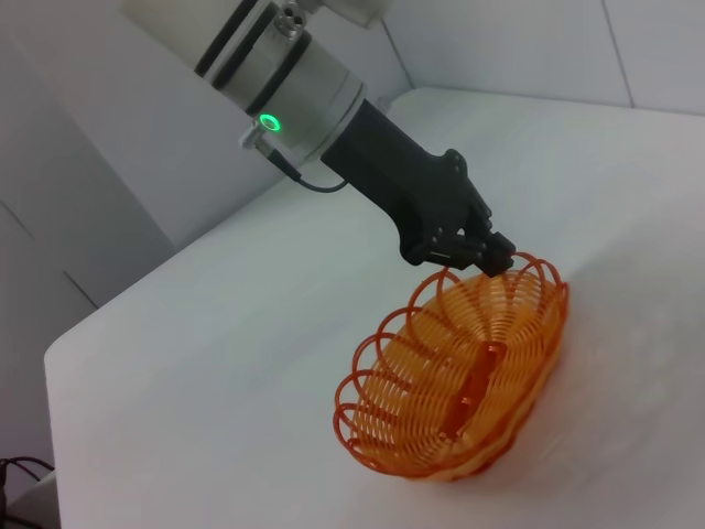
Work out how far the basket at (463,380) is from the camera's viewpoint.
42.3 cm
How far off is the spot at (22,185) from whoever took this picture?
110.1 cm
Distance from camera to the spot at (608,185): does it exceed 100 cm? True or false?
false
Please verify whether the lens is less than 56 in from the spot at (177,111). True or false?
true
